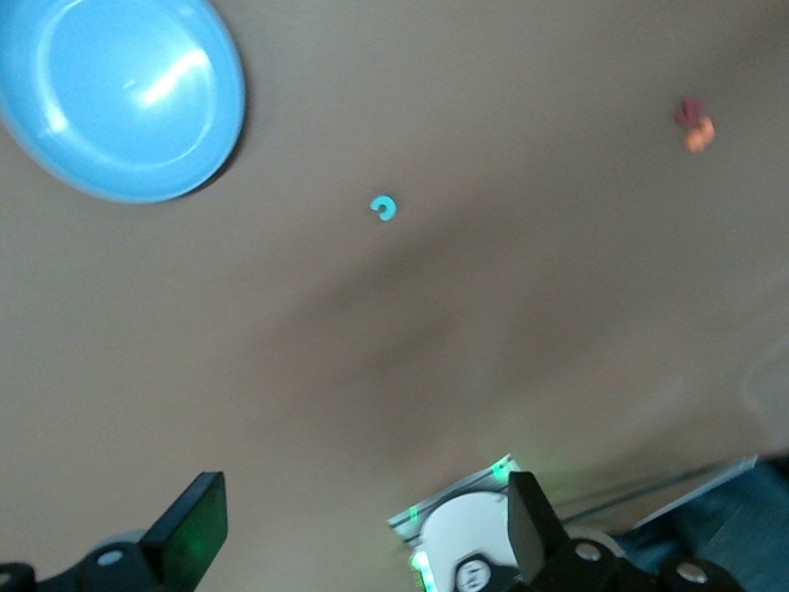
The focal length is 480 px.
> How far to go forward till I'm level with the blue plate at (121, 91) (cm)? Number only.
27.2
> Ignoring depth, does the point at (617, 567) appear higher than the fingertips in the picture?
no
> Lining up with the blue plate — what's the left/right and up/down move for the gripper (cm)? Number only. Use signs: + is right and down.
(-23.3, -22.3)
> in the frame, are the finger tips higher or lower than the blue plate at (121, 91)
lower
